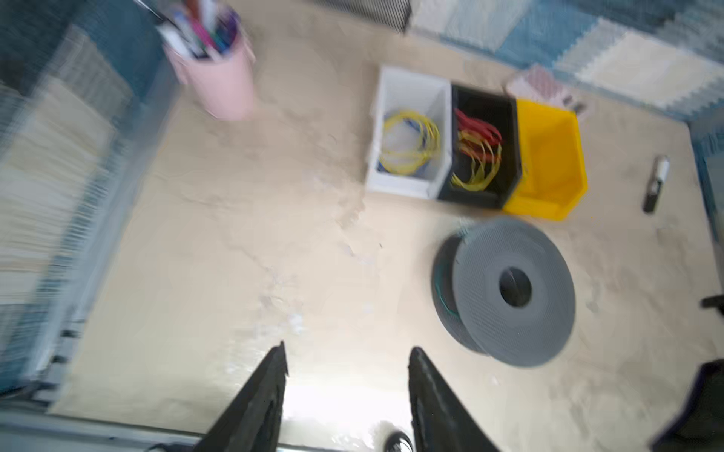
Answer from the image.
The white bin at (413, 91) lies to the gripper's right.
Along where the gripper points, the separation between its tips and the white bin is 415 mm.
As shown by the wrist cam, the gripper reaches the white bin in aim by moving up.
